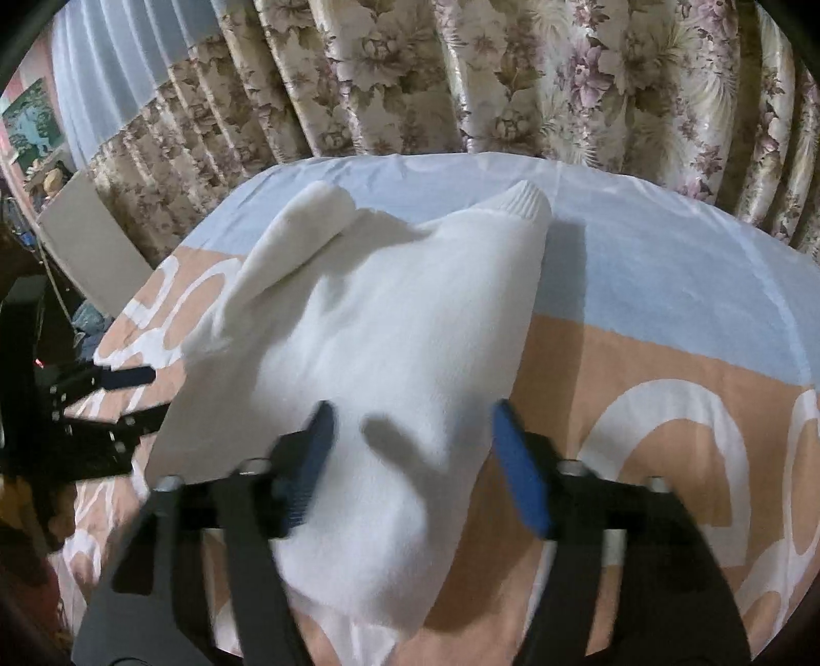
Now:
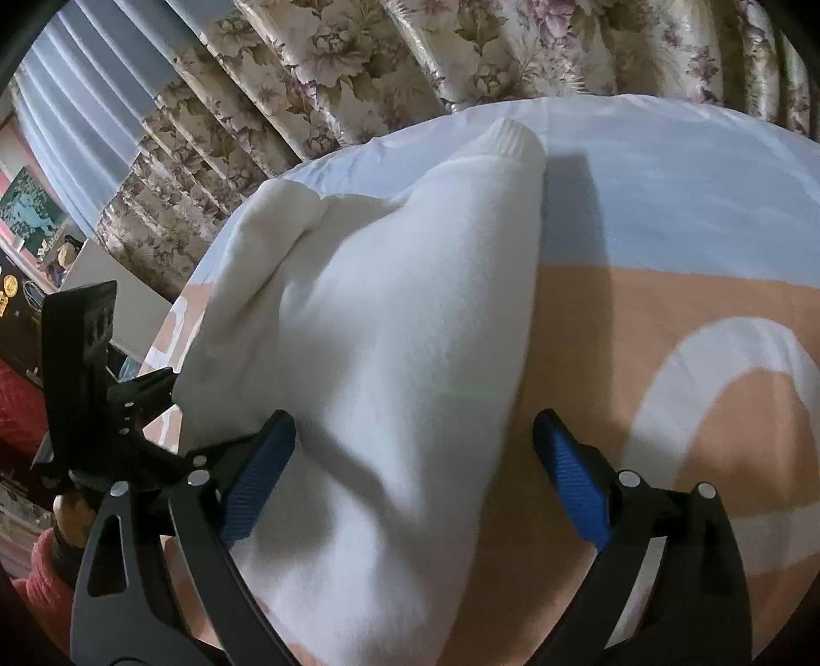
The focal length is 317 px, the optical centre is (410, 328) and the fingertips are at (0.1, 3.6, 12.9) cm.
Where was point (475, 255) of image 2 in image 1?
[489, 299]
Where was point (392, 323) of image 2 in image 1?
[417, 340]
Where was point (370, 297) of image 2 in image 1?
[399, 313]
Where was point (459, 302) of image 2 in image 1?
[472, 337]
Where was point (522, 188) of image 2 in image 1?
[532, 248]
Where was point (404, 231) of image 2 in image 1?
[430, 261]
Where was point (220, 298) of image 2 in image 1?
[253, 276]
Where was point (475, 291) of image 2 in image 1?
[485, 329]
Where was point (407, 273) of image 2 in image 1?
[431, 300]
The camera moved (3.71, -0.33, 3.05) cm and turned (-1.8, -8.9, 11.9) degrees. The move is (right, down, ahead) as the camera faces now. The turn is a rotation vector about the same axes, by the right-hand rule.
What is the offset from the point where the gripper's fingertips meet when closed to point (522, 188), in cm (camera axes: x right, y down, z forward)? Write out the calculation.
In image 1: (532, 248)
Lens distortion: large, but it mostly cancels out here
With the camera's turn undone = (532, 248) rotated by (1.8, 8.9, -11.9) degrees = (571, 200)
Shift in x = 571 - 522 = 49 px
Pixels from centre = 571 - 410 = 161 px
Depth = (focal length × move right - pixels from centre × move ahead) / shift = (317 × 3.71 - 161 × 3.05) / 49 = (1176.07 - 491.05) / 49 = 685.02 / 49 = 14.0 cm
Right of the camera ≈ 5.6 cm
Down from the camera ≈ -7.0 cm
Offset = (right, down, depth) - fingertips = (5.6, -7.0, 14.0) - (0.1, 3.6, 12.9) = (5.5, -10.6, 1.1) cm
Would closing now pinch that exact spot? no
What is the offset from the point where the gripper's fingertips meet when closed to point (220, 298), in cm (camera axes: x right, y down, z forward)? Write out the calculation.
In image 1: (253, 276)
Lens distortion: too large to triangulate
Depth ≈ 15.5 cm
Right of the camera ≈ -10.7 cm
Down from the camera ≈ -1.7 cm
Offset = (right, down, depth) - fingertips = (-10.7, -1.7, 15.5) - (0.1, 3.6, 12.9) = (-10.8, -5.3, 2.6) cm
Would closing now pinch that exact spot? no
